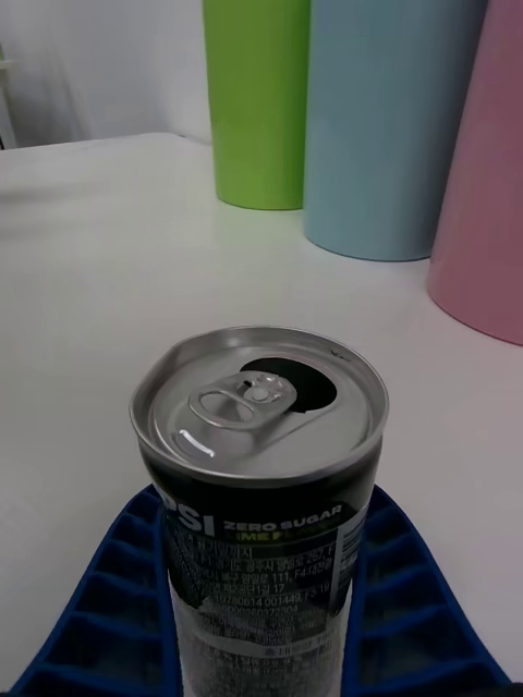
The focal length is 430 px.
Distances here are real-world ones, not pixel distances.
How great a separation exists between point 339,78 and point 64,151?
0.630m

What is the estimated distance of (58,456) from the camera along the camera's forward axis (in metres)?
0.206

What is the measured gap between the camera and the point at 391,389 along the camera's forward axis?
0.811 ft

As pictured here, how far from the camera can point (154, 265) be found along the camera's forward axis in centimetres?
38.3

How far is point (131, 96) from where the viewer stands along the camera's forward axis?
3.326ft

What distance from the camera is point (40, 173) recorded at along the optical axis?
0.649m

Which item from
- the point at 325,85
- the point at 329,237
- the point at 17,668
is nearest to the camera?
the point at 17,668

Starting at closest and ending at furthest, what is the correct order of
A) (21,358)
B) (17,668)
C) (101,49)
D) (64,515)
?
(17,668) < (64,515) < (21,358) < (101,49)

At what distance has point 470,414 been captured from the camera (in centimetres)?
23.0

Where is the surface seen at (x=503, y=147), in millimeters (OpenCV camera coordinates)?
(141, -117, 243)

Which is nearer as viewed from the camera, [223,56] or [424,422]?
[424,422]

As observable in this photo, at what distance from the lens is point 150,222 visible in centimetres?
47.0

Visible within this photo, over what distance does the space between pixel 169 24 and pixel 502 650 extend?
0.983m

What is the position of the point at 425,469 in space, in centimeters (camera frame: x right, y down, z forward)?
(7.9, 5.6, 20.0)

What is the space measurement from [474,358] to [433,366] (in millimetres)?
30

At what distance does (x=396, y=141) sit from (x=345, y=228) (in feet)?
0.266

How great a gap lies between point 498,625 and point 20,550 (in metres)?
0.180

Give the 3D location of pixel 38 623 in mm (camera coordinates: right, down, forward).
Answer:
(-76, 95, 147)

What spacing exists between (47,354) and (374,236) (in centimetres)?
27.8

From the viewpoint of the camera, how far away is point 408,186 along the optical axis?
347mm

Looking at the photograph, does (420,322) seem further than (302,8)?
No

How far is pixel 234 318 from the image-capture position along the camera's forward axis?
1.012 ft

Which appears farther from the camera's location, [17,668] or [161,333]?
[161,333]
